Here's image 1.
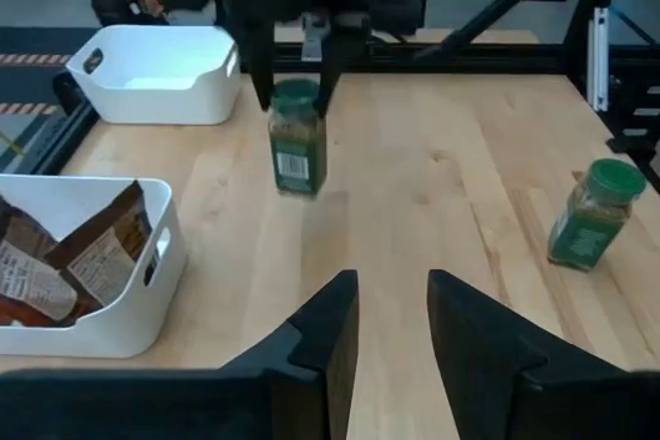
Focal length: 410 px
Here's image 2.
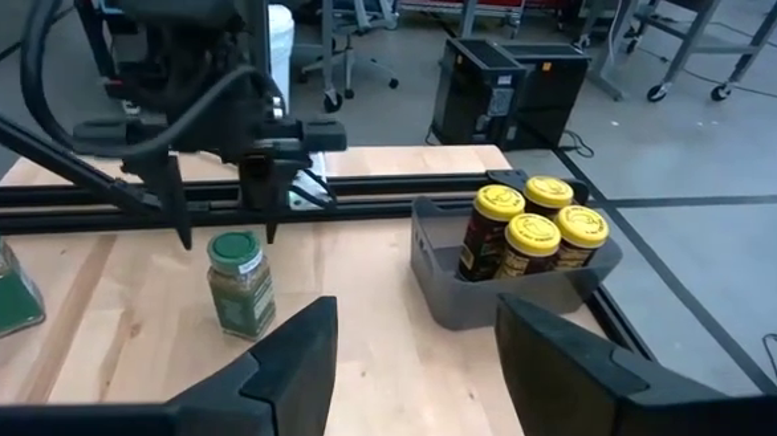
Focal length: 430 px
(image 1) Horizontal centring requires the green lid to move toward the left.
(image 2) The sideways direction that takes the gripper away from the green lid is right.
